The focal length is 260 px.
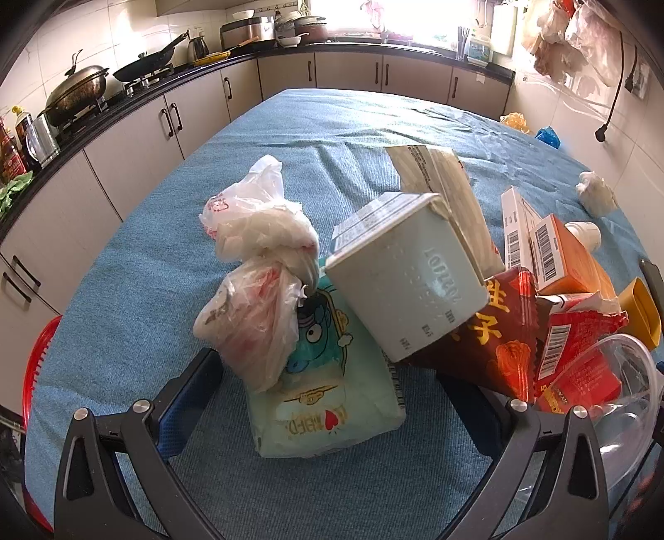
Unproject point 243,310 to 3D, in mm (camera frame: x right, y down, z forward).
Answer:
(-26, 10, 73)

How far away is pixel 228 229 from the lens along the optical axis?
0.09 metres

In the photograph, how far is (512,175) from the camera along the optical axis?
218mm

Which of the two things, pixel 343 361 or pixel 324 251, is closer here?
pixel 343 361

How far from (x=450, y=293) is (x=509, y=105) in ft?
4.99

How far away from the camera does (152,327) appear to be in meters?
0.12

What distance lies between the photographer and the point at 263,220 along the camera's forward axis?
0.09 metres

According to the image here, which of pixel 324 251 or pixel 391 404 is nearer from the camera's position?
pixel 391 404

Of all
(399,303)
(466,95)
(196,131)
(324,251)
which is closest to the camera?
(399,303)

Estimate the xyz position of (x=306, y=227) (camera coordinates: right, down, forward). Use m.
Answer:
(-0.008, -0.017, 0.088)

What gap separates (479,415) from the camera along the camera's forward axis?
0.220 feet

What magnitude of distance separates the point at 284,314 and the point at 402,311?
3.7 cm

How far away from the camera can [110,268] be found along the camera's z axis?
141 millimetres

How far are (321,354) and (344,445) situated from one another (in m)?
0.04

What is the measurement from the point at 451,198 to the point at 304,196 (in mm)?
103

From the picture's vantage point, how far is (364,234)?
67 millimetres

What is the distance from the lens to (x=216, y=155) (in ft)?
0.76

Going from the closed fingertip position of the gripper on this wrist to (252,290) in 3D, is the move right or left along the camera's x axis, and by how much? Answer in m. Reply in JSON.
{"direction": "left", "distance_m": 0.024}

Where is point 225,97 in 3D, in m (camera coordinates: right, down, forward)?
(-0.523, -0.890, 0.965)

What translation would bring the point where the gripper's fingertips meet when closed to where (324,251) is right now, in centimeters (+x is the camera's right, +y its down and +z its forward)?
(-0.3, -4.9, 1.8)

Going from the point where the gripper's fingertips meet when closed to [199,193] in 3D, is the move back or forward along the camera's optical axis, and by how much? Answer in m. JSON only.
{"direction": "forward", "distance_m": 0.059}

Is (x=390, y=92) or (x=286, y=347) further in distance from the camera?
(x=390, y=92)

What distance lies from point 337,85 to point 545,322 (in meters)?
1.51

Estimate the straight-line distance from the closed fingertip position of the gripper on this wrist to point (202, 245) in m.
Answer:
0.10

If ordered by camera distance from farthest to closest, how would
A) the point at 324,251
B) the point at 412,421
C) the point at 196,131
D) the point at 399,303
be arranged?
the point at 196,131
the point at 324,251
the point at 412,421
the point at 399,303

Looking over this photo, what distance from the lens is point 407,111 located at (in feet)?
1.04

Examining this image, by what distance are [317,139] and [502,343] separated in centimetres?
25.4
